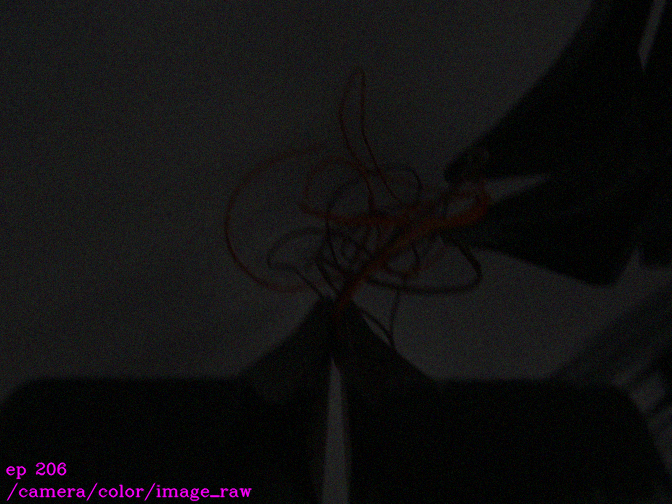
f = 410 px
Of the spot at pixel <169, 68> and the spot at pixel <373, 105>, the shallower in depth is the spot at pixel <169, 68>.
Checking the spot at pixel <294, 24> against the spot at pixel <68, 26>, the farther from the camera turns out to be the spot at pixel <294, 24>.
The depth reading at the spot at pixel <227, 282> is 25.0 cm.
